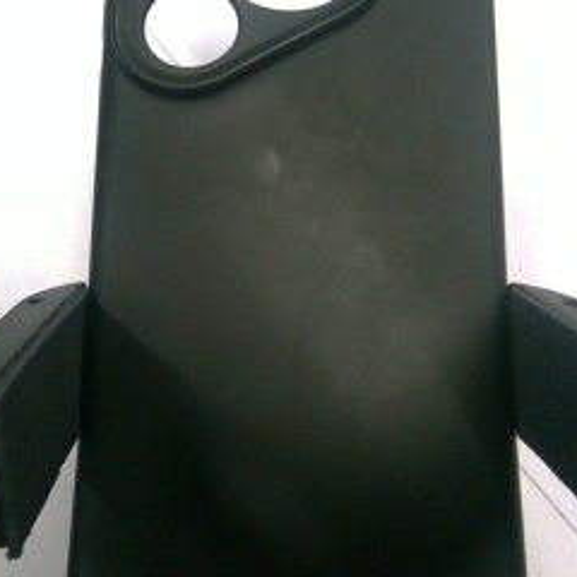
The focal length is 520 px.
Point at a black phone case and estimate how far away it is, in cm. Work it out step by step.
Position in the image: (296, 448)
Endpoints: (90, 288), (503, 288)
Size in pixels = 503 - 90 = 413 px
Physical size ≈ 6.6 cm
Depth = focal length · physical size / size in pixels = 520 · 6.6 / 413 = 8.3 cm
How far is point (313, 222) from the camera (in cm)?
8.3
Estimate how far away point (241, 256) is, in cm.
8.2
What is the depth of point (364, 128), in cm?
8.5
